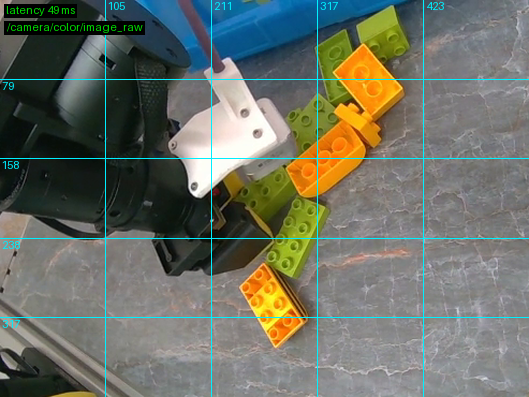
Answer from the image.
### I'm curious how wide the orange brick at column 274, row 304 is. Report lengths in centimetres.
It's about 3.6 cm across.

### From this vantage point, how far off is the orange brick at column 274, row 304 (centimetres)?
33.0 cm.

